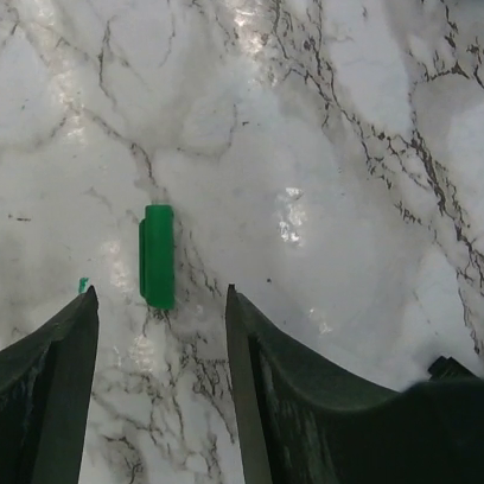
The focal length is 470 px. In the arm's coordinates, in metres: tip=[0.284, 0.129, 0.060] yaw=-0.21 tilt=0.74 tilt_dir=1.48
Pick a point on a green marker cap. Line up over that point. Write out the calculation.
Green marker cap: at (157, 228)
Going straight down, the gripper lands at: (175, 276)
Gap right in the image ≈ -0.007 m
Gap up in the image ≈ 0.020 m
Image right, in the arm's axes = (cos(yaw), sin(yaw)) = (cos(-0.21), sin(-0.21)) = (0.978, -0.208)
Image up, in the arm's axes = (-sin(yaw), cos(yaw)) = (0.208, 0.978)
Move = gap right × image right + gap up × image up = -0.007 × (0.978, -0.208) + 0.020 × (0.208, 0.978) = (-0.003, 0.021) m
New position = tip + move = (0.284, 0.129) + (-0.003, 0.021) = (0.281, 0.150) m
Length of the move = √((-0.003)² + 0.021²) = 0.021 m
Lined up before the move (within 0.02 m)? 0.021 ≥ 0.02, so no
